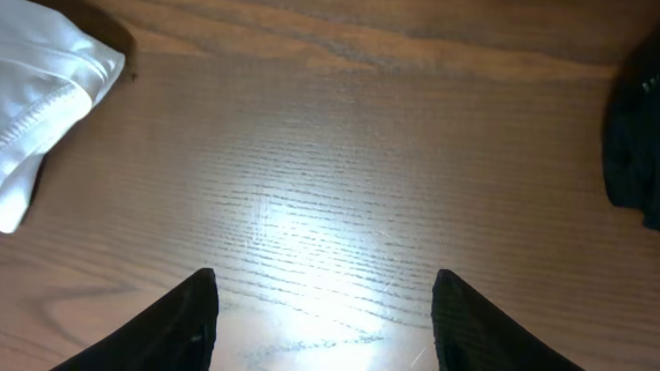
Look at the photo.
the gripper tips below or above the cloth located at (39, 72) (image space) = below
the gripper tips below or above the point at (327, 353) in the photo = above
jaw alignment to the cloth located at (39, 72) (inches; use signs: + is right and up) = (-7.3, 0.9)
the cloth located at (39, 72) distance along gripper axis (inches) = 6.7
